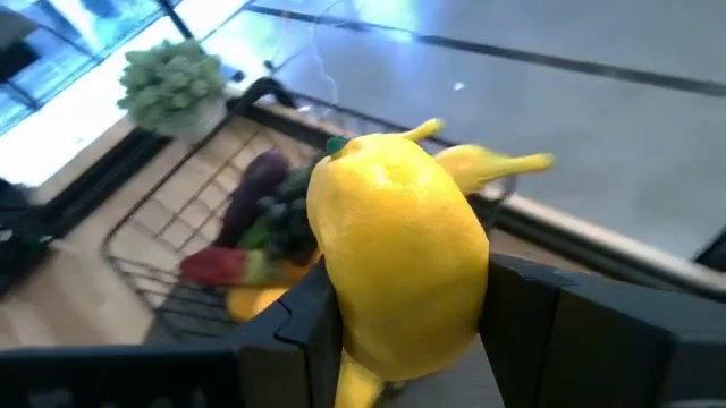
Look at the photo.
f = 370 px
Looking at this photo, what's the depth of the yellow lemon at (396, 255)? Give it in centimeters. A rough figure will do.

8 centimeters

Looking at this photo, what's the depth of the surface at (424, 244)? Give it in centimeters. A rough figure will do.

8 centimeters

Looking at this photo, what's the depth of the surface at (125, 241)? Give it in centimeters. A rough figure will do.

50 centimeters

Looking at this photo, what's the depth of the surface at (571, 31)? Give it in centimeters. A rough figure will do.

178 centimeters

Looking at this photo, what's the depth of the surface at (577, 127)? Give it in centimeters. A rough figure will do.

145 centimeters

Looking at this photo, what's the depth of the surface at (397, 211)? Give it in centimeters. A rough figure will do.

8 centimeters

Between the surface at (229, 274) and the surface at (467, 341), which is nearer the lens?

the surface at (467, 341)

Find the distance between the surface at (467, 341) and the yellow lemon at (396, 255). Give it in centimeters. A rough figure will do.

3 centimeters

